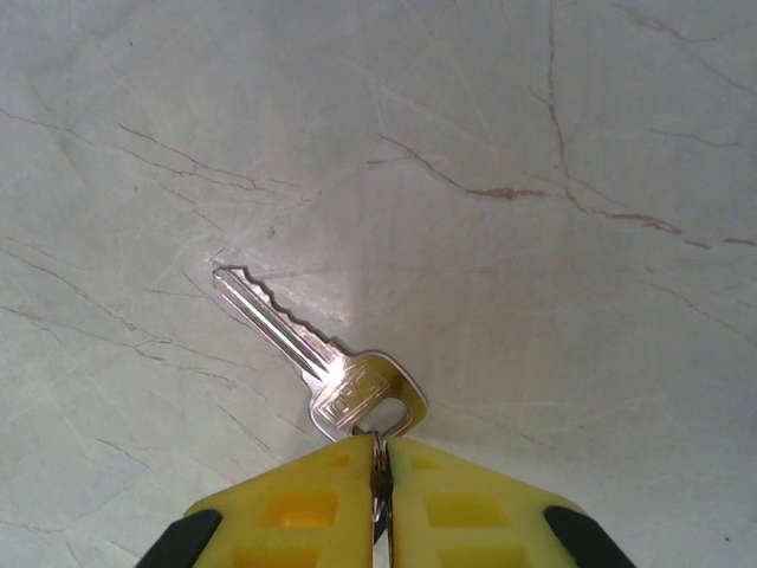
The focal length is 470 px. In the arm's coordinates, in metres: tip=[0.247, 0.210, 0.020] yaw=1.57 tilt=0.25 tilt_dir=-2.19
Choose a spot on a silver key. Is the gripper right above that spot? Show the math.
Silver key: pixel (348, 383)
Spot straight below the gripper: (389, 431)
Offset right in the picture ≈ -0.009 m
Offset up in the picture ≈ 0.011 m
Picture right, in the arm's axes = (cos(yaw), sin(yaw)) = (cos(1.57), sin(1.57)) = (0.001, 1.000)
Picture up, in the arm's axes = (-sin(yaw), cos(yaw)) = (-1.000, 0.001)
Move = offset right · picture right + offset up · picture up = -0.009 · (0.001, 1.000) + 0.011 · (-1.000, 0.001) = (-0.011, -0.009) m
Target = tip + move = (0.247, 0.210) + (-0.011, -0.009) = (0.236, 0.201) m
Length of the move = √((-0.011)² + (-0.009)²) = 0.014 m
Lined up (within 0.02 m)? 0.014 < 0.02, so yes
